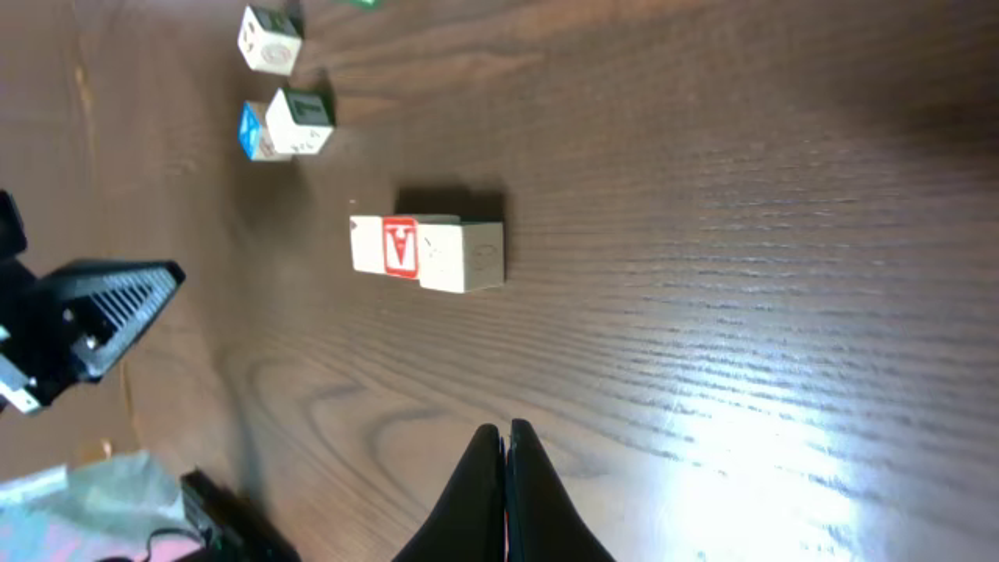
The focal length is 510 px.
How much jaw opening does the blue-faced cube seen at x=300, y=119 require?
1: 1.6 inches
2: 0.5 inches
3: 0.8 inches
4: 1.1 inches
1
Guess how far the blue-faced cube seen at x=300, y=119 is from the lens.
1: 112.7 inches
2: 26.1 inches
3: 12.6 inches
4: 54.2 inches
3
